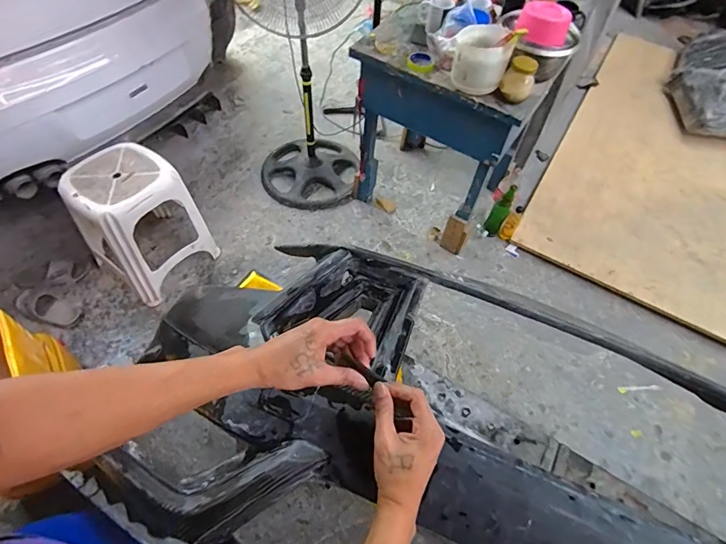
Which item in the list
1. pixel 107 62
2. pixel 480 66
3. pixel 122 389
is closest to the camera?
pixel 122 389

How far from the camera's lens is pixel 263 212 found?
1.978 meters

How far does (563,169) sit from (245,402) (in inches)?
86.82

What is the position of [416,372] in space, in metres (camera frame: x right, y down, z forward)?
(0.105, 0.194, 0.821)

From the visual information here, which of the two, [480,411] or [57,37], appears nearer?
[480,411]

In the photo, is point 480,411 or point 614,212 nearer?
point 480,411

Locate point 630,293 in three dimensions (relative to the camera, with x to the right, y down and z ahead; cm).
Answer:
(113.2, 9.0, 178.8)

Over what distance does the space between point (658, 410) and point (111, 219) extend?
2023 mm

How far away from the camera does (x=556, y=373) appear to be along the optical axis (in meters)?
1.631

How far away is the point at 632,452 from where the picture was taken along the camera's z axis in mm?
1491

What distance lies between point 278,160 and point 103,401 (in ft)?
6.115

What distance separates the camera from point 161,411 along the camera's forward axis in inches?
15.82

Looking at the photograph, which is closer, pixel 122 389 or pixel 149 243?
pixel 122 389

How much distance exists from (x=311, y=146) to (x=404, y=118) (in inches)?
24.16

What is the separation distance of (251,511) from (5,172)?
1586mm

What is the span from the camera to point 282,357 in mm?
462

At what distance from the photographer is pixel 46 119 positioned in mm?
1434

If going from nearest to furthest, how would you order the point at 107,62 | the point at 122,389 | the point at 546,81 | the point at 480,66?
the point at 122,389 → the point at 480,66 → the point at 546,81 → the point at 107,62

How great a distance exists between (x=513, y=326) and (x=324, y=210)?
0.986 metres

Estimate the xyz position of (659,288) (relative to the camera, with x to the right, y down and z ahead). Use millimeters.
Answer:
(1288, 73, 1832)

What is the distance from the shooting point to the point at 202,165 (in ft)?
7.050

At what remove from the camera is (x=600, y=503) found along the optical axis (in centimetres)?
50.0

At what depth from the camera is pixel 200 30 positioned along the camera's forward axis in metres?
1.758
